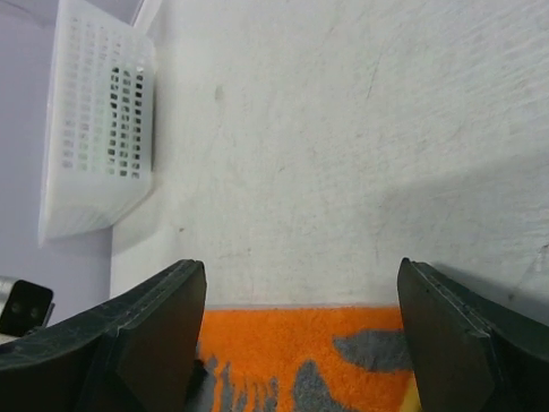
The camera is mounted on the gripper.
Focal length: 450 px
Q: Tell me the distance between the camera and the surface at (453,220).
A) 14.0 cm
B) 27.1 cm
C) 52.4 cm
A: A) 14.0 cm
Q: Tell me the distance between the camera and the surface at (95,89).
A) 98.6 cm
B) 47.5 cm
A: B) 47.5 cm
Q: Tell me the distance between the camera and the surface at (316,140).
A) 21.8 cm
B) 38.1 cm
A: A) 21.8 cm
